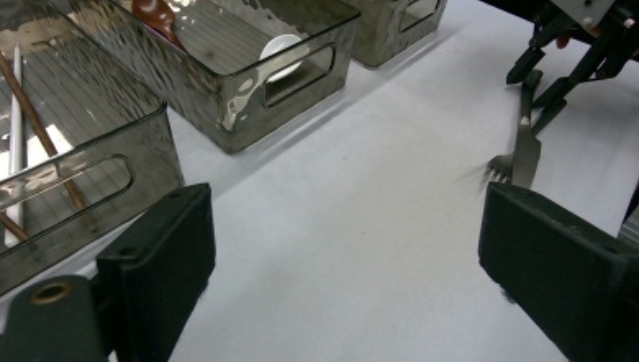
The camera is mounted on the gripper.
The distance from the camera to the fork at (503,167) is 31 centimetres.
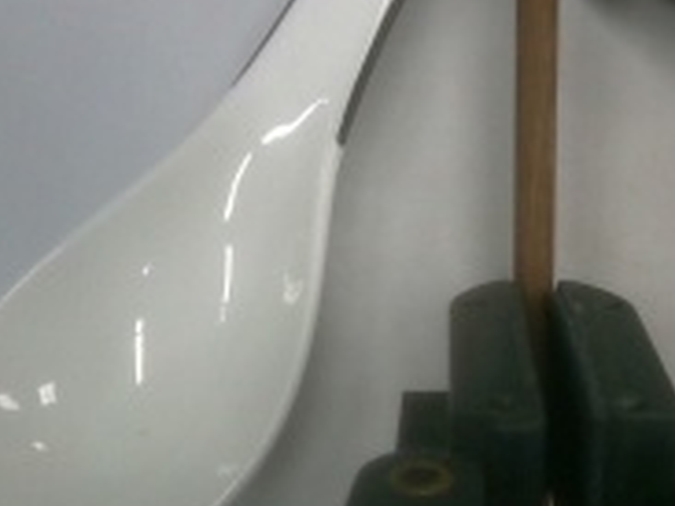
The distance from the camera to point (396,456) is 7 centimetres.
